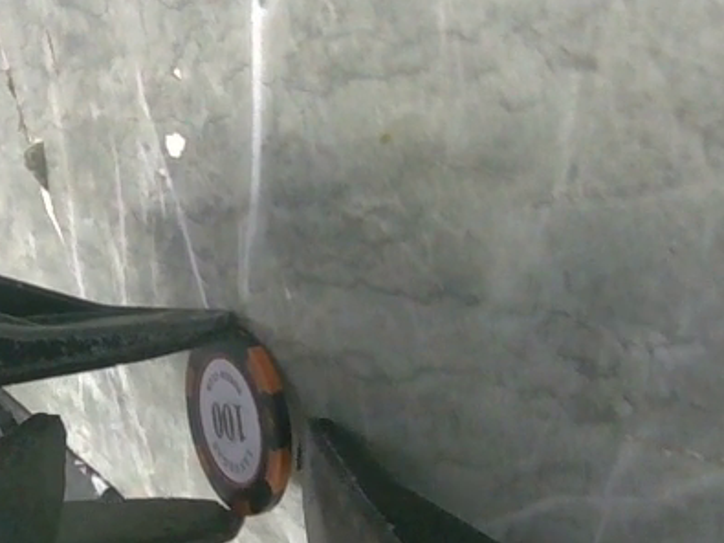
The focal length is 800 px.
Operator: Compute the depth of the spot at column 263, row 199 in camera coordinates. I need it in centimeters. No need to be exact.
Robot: 14
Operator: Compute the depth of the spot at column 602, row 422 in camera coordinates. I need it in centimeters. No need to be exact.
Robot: 10
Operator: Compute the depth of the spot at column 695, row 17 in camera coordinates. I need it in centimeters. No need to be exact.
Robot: 8
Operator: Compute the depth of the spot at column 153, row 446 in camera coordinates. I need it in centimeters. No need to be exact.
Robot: 23
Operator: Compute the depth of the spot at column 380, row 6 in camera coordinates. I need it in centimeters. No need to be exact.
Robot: 10
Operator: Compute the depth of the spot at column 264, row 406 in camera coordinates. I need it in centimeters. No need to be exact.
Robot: 15
